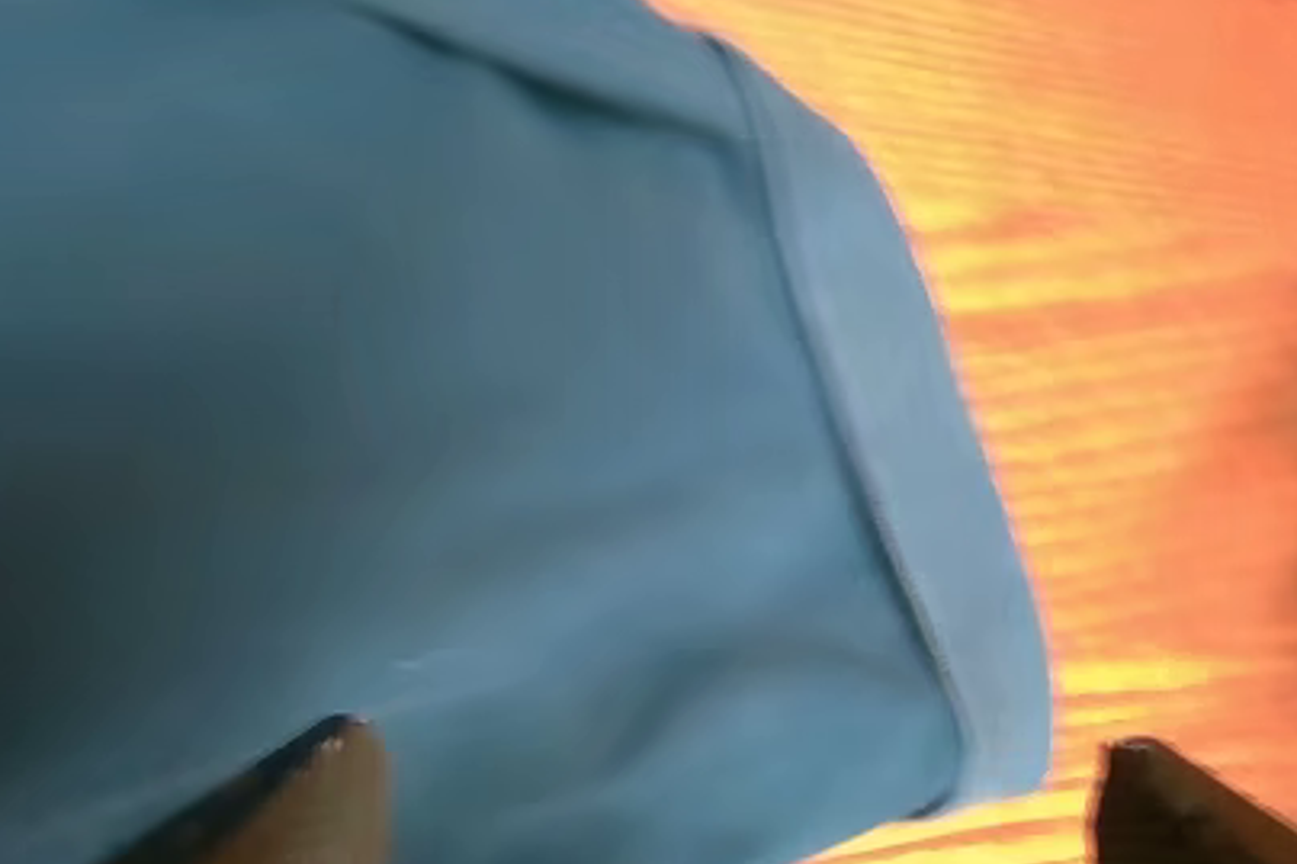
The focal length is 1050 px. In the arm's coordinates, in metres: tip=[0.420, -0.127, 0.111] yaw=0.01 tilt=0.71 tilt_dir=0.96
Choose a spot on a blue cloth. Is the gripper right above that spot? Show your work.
Blue cloth: pixel (300, 374)
Going straight down, the gripper lands at: (461, 634)
Offset right in the picture ≈ -0.032 m
Offset up in the picture ≈ 0.049 m
Picture right, in the arm's axes = (cos(yaw), sin(yaw)) = (cos(0.01), sin(0.01)) = (1.000, 0.010)
Picture up, in the arm's axes = (-sin(yaw), cos(yaw)) = (-0.010, 1.000)
Move = offset right × picture right + offset up × picture up = -0.032 × (1.000, 0.010) + 0.049 × (-0.010, 1.000) = (-0.032, 0.049) m
Target = tip + move = (0.420, -0.127) + (-0.032, 0.049) = (0.388, -0.078) m
Distance to move = √((-0.032)² + 0.049²) = 0.059 m
Lined up (within 0.02 m)? 0.059 ≥ 0.02, so no
